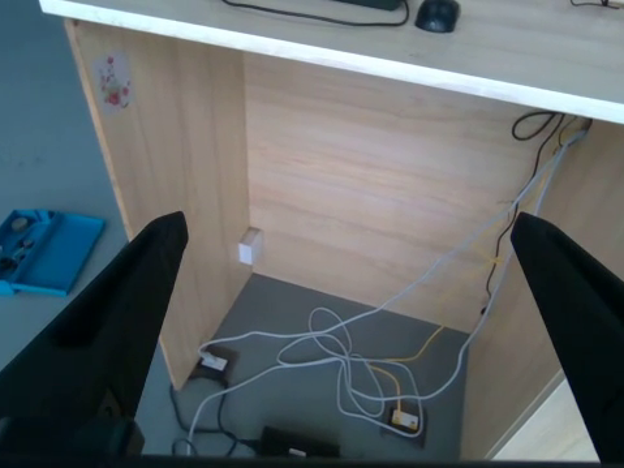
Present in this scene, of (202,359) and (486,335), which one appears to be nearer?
(486,335)

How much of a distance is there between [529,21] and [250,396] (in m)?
1.042

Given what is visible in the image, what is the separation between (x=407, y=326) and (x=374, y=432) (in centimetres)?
34.1

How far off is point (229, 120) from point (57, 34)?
2.024m

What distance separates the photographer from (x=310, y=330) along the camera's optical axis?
1.315 metres

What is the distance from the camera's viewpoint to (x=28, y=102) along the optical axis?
6.518ft

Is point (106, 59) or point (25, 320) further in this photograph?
point (25, 320)

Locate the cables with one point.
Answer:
(348, 364)

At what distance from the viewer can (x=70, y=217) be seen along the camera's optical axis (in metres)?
1.501

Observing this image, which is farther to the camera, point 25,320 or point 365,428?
point 25,320

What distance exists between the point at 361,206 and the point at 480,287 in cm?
41.4

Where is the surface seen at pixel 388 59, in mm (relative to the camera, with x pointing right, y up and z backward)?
(82, 182, -452)

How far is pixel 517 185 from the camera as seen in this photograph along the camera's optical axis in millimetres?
994

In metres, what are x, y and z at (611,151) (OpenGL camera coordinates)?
(0.497, 0.136, -0.701)

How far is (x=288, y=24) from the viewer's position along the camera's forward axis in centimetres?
51.0

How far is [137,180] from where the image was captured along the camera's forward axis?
771 millimetres

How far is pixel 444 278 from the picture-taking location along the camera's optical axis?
1.230m

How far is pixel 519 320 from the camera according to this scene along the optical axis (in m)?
0.924
